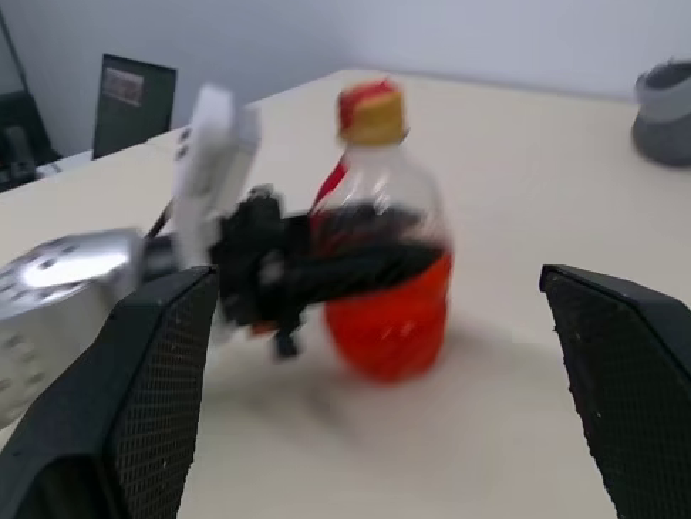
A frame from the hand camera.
1. drink visible? Answer yes or no.
yes
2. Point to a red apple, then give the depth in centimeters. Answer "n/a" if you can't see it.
n/a
